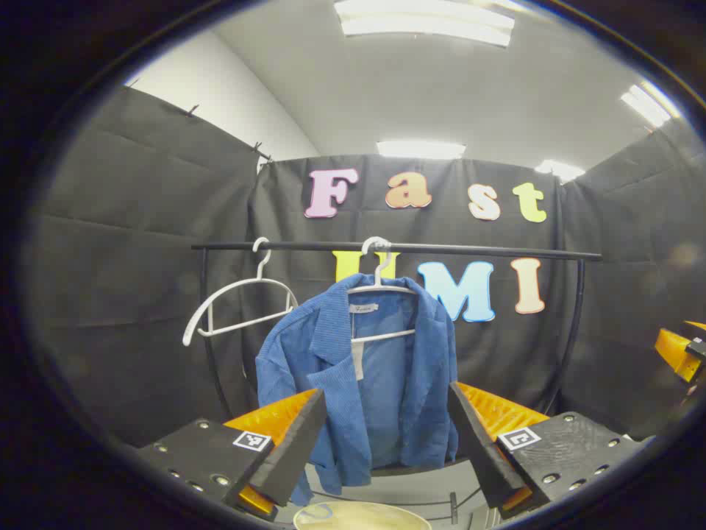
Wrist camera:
Checking the blue corduroy jacket near column 374, row 368 against the surface at column 225, row 193, the farther from the camera turns out to be the surface at column 225, row 193.
The black rail near column 488, row 252 lies at roughly 0.54 m from the camera.
The range from the camera to the surface at column 496, row 126 is 1.90 m.
